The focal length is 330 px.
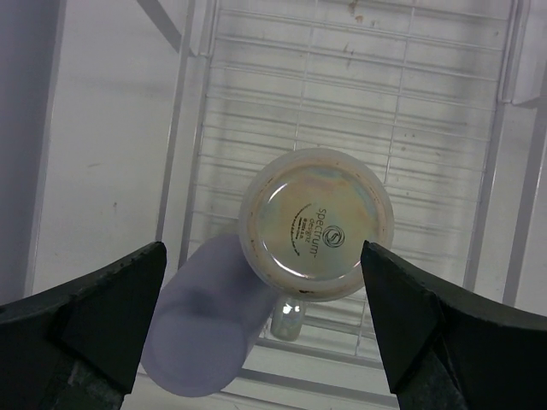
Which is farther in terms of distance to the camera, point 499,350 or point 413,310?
point 413,310

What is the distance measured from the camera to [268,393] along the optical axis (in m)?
0.35

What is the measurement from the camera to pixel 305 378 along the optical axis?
35.1 centimetres

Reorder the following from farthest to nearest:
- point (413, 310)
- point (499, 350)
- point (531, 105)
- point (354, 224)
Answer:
point (531, 105) > point (354, 224) > point (413, 310) > point (499, 350)

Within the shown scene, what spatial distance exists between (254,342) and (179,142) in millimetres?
231

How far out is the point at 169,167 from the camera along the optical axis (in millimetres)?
312

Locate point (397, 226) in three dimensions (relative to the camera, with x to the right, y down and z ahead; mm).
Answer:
(122, 20, 340)

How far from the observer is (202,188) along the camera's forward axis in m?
0.35

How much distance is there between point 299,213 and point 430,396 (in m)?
0.11

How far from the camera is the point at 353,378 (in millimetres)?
348

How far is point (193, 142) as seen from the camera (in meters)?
0.35

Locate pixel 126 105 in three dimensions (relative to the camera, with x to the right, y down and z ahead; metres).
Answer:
(-0.161, -0.109, 0.351)

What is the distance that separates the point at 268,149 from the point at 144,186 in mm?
139

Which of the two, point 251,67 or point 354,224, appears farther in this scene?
point 251,67

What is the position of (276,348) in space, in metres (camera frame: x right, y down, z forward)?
(-0.003, 0.149, 0.351)

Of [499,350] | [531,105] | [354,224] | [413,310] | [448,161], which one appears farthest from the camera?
[448,161]

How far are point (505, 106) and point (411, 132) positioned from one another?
9.7cm

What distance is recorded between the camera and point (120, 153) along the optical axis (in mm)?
354

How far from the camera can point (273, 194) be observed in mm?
185

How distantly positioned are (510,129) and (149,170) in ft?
1.22

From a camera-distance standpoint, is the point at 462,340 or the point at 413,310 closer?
the point at 462,340

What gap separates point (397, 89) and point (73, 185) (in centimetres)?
35.7

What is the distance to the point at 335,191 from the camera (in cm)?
18.3
